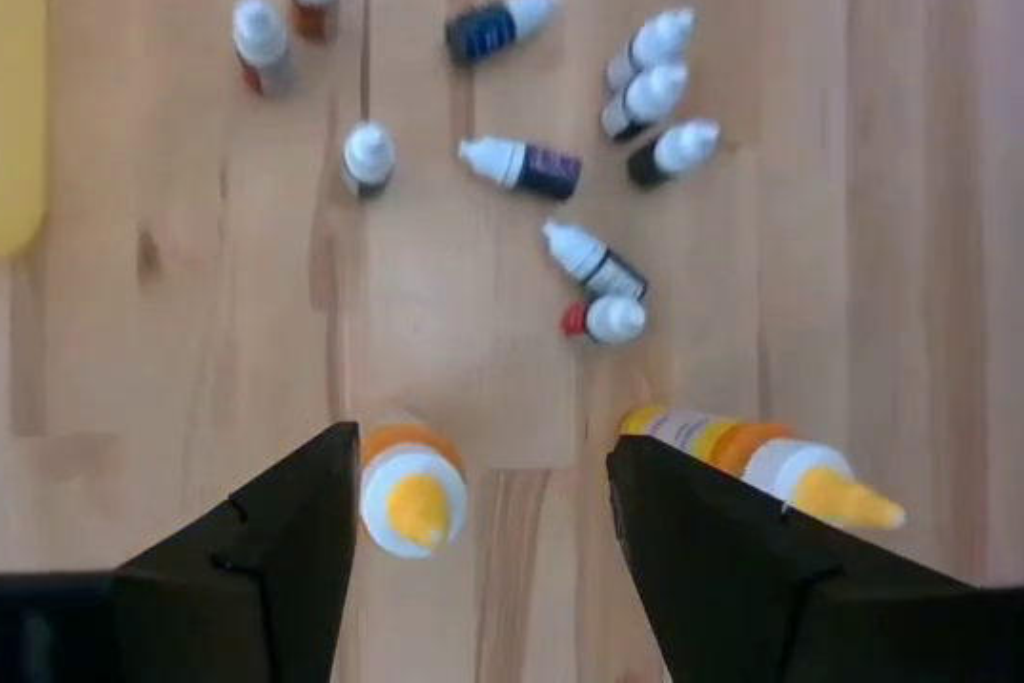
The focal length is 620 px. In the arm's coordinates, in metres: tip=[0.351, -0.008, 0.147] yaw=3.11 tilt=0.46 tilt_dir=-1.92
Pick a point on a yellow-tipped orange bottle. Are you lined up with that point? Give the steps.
Yellow-tipped orange bottle: at (412, 491)
Where the gripper would land: (436, 433)
Error right in the picture: about -0.010 m
Error up in the picture: about -0.012 m
Picture right, in the arm's axes = (cos(yaw), sin(yaw)) = (cos(3.11), sin(3.11)) = (-1.000, 0.032)
Picture up, in the arm's axes = (-sin(yaw), cos(yaw)) = (-0.032, -1.000)
Move = error right * picture right + error up * picture up = -0.010 * (-1.000, 0.032) + (-0.012) * (-0.032, -1.000) = (0.010, 0.012) m
Target = tip + move = (0.351, -0.008) + (0.010, 0.012) = (0.361, 0.004) m
Distance to move = sqrt(0.010^2 + 0.012^2) = 0.016 m
Lined up (within 0.02 m)? 0.016 < 0.02, so yes
